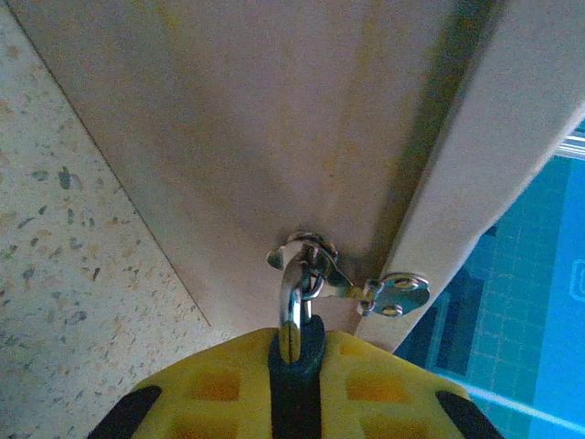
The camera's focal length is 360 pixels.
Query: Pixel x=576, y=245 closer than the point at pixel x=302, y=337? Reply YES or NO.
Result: NO
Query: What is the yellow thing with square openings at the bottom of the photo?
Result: The gripper's fingers
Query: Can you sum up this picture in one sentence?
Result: It is a close-up of shiny metal latch hardware on a pale panel, with a yellow and black gripper reaching toward it.
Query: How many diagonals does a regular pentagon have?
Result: Five
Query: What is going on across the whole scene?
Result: A yellow and black gripper is at the bottom of the view, next to silvery metal fittings on a pale, slightly stained panel. A speckled surface lies to the left, and a bright blue area with a grid of tile-like lines is on the right.
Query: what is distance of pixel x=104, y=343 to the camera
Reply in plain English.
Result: Looks like 10.7 cm.
